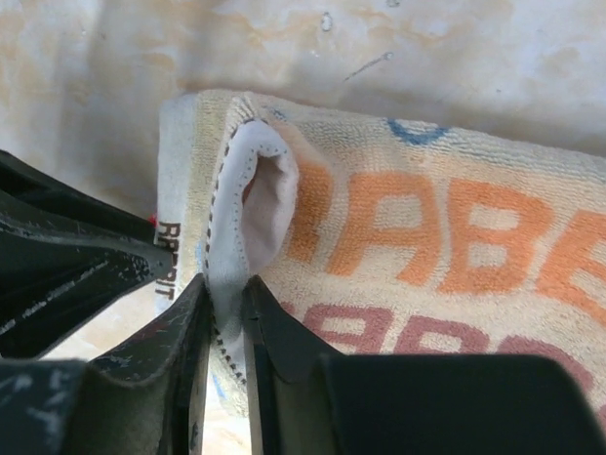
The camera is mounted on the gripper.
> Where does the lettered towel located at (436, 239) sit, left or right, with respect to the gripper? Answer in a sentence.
To line up with the lettered towel, the gripper must shift right.
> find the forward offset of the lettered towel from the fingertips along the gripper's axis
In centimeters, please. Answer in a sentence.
Projected onto the approach axis, the distance from the fingertips to the lettered towel comes to 1.3 cm.
